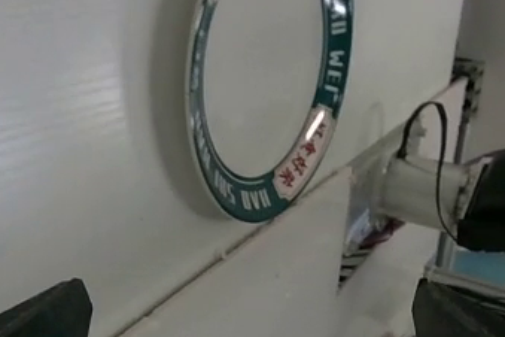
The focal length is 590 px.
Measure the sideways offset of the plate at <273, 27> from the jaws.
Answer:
0.008 metres to the right.
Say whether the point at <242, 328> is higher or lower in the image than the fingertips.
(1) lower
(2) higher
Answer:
1
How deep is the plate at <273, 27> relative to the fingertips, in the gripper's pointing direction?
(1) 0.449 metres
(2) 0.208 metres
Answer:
2
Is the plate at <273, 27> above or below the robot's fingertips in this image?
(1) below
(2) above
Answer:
2
